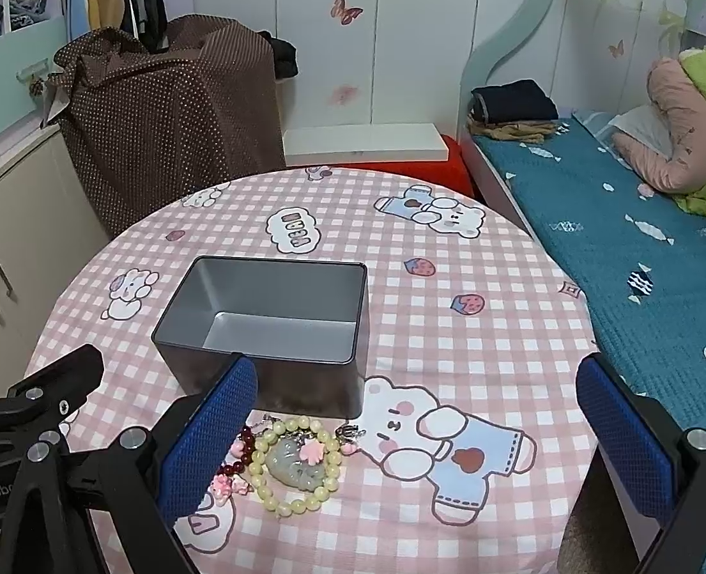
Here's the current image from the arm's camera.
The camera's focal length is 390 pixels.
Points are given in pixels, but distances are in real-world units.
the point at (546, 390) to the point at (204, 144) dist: 85.6 cm
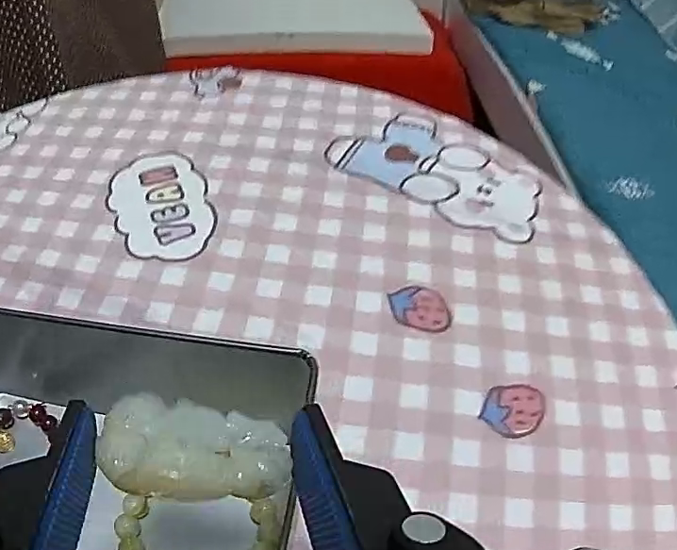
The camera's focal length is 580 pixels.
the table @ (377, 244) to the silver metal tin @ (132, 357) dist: 15.6 cm
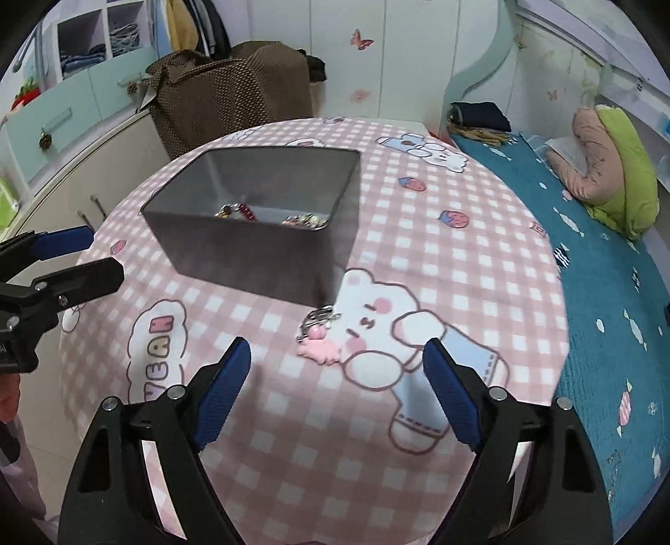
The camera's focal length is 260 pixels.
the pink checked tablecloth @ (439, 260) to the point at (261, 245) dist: 13.5 cm
